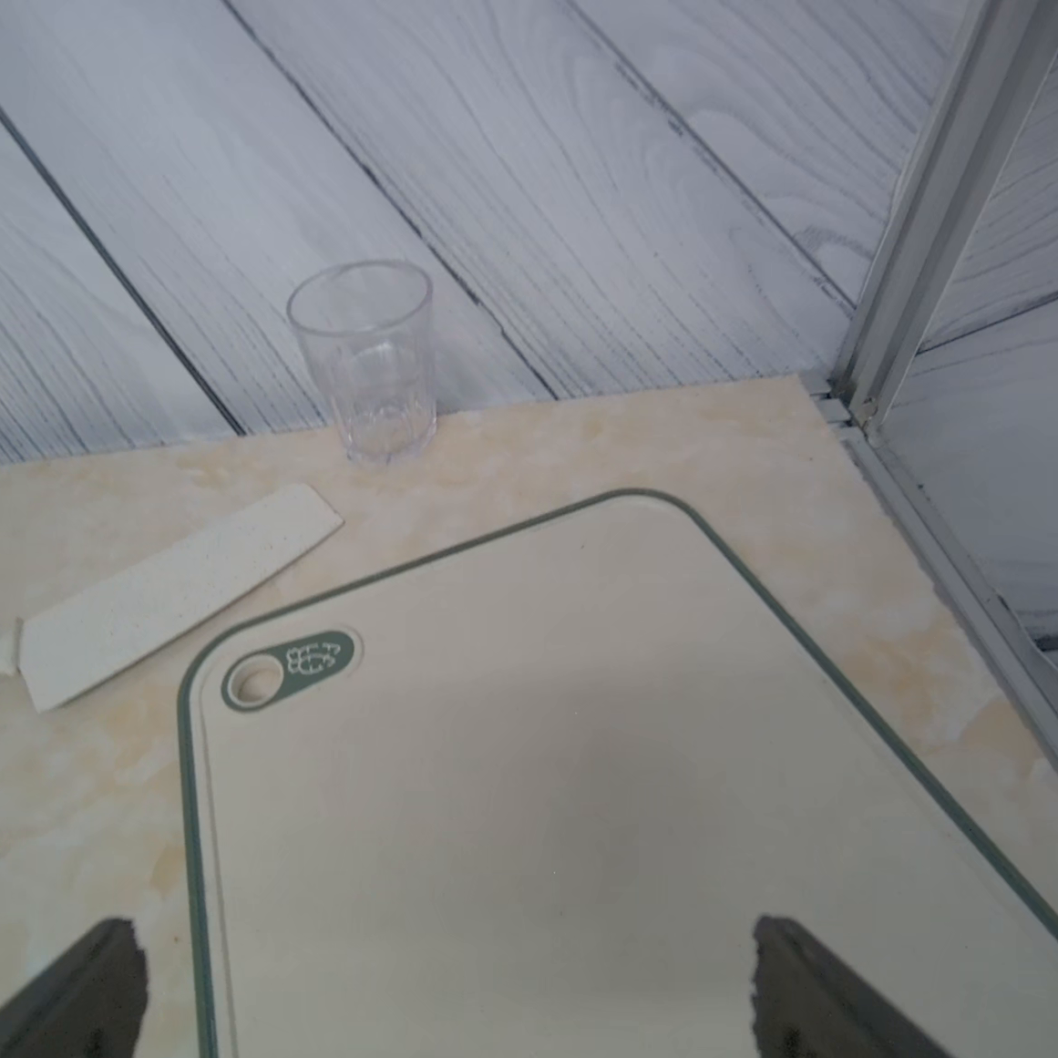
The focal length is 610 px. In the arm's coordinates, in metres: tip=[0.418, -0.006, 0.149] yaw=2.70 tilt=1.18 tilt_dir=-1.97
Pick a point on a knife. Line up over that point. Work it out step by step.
Knife: pixel (84, 640)
Going straight down, the gripper lands at: (501, 1031)
Error right in the image ≈ -0.210 m
Error up in the image ≈ 0.154 m
Image right, in the arm's axes = (cos(yaw), sin(yaw)) = (cos(2.70), sin(2.70)) = (-0.904, 0.427)
Image up, in the arm's axes = (-sin(yaw), cos(yaw)) = (-0.427, -0.904)
Move = error right × image right + error up × image up = -0.210 × (-0.904, 0.427) + 0.154 × (-0.427, -0.904) = (0.124, -0.229) m
Goal = tip + move = (0.418, -0.006) + (0.124, -0.229) = (0.542, -0.235) m
Distance to move = √(0.124² + (-0.229)²) = 0.260 m
Already lined up (within 0.02 m)? 0.260 ≥ 0.02, so no
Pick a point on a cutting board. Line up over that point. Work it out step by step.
Cutting board: pixel (533, 757)
Going straight down, the gripper lands at: (501, 1031)
Error right in the image ≈ 0.016 m
Error up in the image ≈ 0.087 m
Image right, in the arm's axes = (cos(yaw), sin(yaw)) = (cos(2.70), sin(2.70)) = (-0.904, 0.427)
Image up, in the arm's axes = (-sin(yaw), cos(yaw)) = (-0.427, -0.904)
Move = error right × image right + error up × image up = 0.016 × (-0.904, 0.427) + 0.087 × (-0.427, -0.904) = (-0.052, -0.072) m
Goal = tip + move = (0.418, -0.006) + (-0.052, -0.072) = (0.366, -0.078) m
Distance to move = √((-0.052)² + (-0.072)²) = 0.089 m
Already lined up (within 0.02 m)? 0.089 ≥ 0.02, so no
